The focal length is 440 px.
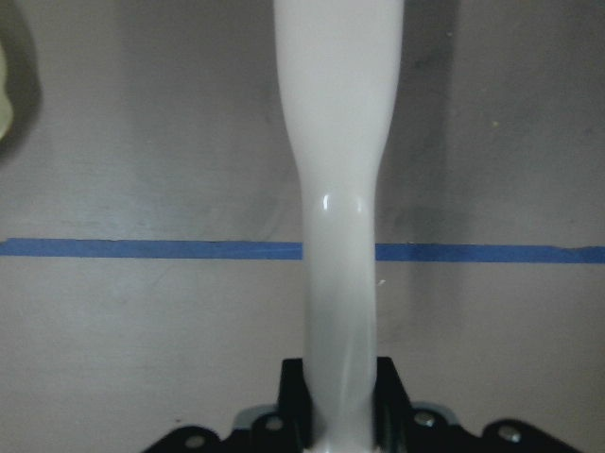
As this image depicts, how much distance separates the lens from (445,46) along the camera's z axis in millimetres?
205

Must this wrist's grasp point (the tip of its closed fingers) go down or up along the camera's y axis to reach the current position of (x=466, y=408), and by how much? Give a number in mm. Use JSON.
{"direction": "down", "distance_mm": 51}

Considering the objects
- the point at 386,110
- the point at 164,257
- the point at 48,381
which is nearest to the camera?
the point at 386,110

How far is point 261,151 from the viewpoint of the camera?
0.217 metres

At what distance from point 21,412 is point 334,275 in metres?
0.231

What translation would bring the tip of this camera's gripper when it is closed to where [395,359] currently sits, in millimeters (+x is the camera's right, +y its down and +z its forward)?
(41, 18, 92)

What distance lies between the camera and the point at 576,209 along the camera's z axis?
0.229 m

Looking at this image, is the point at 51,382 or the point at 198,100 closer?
the point at 198,100

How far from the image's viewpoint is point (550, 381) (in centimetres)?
25.9

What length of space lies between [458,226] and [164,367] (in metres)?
0.182

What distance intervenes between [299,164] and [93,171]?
0.410ft

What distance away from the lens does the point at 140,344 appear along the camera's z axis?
247mm

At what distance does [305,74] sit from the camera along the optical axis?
13.9 cm

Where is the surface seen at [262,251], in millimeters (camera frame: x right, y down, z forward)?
(-22, 12, 232)

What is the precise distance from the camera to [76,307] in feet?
0.784

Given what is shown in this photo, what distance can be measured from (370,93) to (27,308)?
216 mm

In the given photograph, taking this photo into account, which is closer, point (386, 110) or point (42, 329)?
point (386, 110)

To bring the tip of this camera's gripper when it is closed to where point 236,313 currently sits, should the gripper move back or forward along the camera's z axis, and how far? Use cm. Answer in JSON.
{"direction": "forward", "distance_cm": 8.2}

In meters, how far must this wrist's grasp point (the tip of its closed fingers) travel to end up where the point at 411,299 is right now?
0.096

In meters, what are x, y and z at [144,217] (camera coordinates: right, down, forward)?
(-0.082, -0.005, 0.225)

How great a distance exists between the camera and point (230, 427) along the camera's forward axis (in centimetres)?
26.5

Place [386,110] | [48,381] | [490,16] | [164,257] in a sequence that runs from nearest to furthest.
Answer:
[386,110] < [490,16] < [164,257] < [48,381]

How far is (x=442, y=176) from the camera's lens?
0.730 ft

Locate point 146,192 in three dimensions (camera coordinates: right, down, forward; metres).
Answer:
(-0.079, -0.018, 0.222)

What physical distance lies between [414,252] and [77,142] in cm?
17.9

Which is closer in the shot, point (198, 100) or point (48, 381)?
point (198, 100)

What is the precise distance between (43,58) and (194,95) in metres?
0.070
